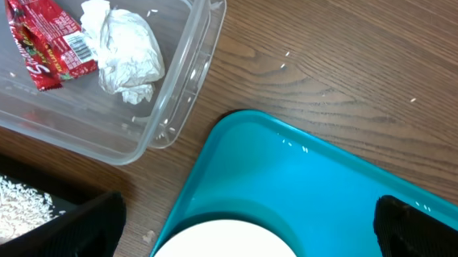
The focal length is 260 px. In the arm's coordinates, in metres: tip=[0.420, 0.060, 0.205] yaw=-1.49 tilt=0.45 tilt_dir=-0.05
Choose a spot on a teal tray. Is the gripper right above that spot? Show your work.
Teal tray: at (274, 179)
Spot straight below the gripper: (238, 139)
Gap right in the image ≈ 0.042 m
Gap up in the image ≈ -0.047 m
Image right, in the arm's axes = (cos(yaw), sin(yaw)) = (cos(-1.49), sin(-1.49)) = (0.081, -0.997)
Image up, in the arm's axes = (-sin(yaw), cos(yaw)) = (0.997, 0.081)
Move = gap right × image right + gap up × image up = 0.042 × (0.081, -0.997) + (-0.047) × (0.997, 0.081) = (-0.043, -0.046) m
New position = tip + move = (0.420, 0.060) + (-0.043, -0.046) = (0.377, 0.014) m
Distance to move = √((-0.043)² + (-0.046)²) = 0.063 m
Lined up (within 0.02 m)? 0.063 ≥ 0.02, so no
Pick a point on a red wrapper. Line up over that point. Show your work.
Red wrapper: at (46, 31)
Spot straight below the gripper: (238, 139)
Gap right in the image ≈ -0.180 m
Gap up in the image ≈ 0.106 m
Image right, in the arm's axes = (cos(yaw), sin(yaw)) = (cos(-1.49), sin(-1.49)) = (0.081, -0.997)
Image up, in the arm's axes = (-sin(yaw), cos(yaw)) = (0.997, 0.081)
Move = gap right × image right + gap up × image up = -0.180 × (0.081, -0.997) + 0.106 × (0.997, 0.081) = (0.091, 0.188) m
New position = tip + move = (0.420, 0.060) + (0.091, 0.188) = (0.511, 0.248) m
Distance to move = √(0.091² + 0.188²) = 0.209 m
Lined up already (within 0.02 m)? 0.209 ≥ 0.02, so no
